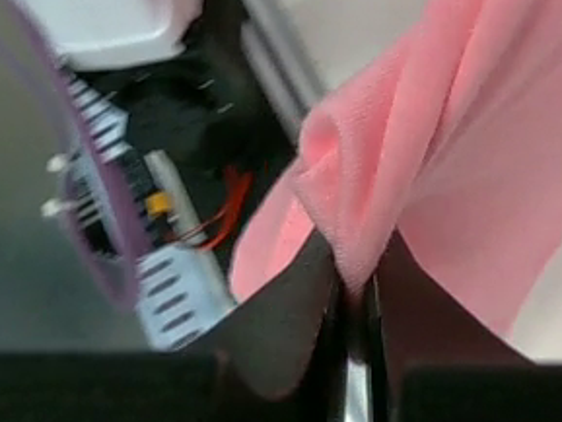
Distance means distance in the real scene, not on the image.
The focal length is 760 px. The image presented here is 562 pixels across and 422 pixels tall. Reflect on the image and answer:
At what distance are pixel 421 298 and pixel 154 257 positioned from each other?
351 millimetres

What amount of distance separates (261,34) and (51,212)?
16.3 cm

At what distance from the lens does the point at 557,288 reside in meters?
0.37

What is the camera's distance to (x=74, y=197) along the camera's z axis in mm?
465

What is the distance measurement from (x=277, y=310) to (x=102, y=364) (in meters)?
0.06

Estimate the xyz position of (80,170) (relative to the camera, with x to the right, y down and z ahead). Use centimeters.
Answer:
(-11.8, -2.5, 46.9)

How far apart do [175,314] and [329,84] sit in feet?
0.51

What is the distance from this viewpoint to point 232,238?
0.42 metres

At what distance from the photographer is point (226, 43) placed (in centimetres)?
32.5

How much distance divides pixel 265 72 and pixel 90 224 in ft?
0.44

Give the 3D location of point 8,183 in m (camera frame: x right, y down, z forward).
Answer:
(-0.164, -0.018, 0.481)

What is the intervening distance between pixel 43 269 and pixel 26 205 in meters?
0.04

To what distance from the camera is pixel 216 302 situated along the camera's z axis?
1.371 feet

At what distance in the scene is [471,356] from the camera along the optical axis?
0.08 metres

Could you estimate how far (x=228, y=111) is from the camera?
354mm

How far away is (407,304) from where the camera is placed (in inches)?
3.75

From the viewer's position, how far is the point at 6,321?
0.45m

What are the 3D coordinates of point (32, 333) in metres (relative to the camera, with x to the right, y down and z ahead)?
(-0.136, 0.066, 0.447)
